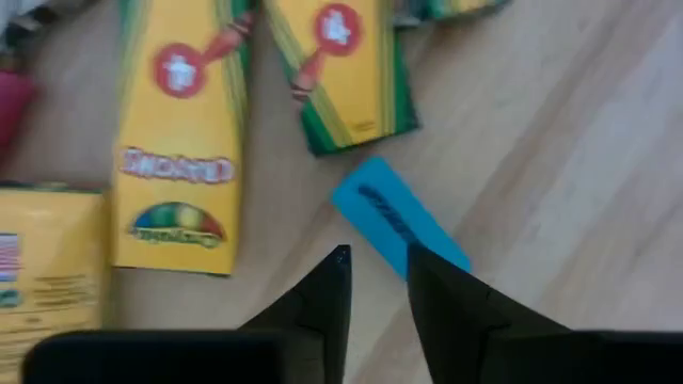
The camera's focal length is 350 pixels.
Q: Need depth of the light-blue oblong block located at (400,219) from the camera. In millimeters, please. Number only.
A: 122
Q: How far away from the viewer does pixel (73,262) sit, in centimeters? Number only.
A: 10.7
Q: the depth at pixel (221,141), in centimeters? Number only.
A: 11.0
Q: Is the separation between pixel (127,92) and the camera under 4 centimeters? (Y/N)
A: N.
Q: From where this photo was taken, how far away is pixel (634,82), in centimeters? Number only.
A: 13.0
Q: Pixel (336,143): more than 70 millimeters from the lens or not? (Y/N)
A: Y.
